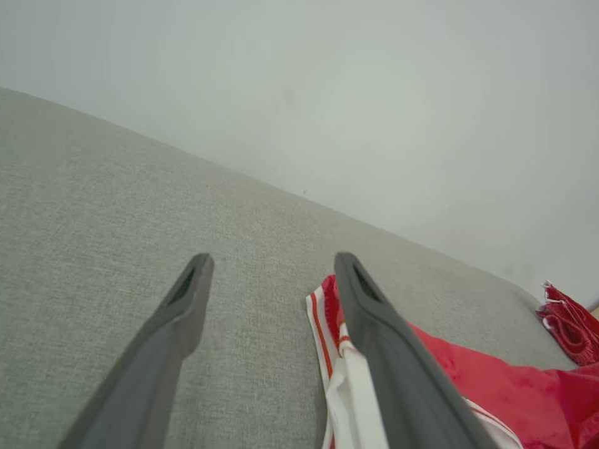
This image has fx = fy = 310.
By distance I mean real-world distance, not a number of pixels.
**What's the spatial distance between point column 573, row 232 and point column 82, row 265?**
approx. 1223 mm

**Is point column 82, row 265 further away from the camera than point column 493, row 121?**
no

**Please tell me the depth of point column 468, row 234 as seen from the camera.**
approx. 903 mm

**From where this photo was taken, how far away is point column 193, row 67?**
approx. 532 mm

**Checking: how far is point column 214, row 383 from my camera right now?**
approx. 161 mm

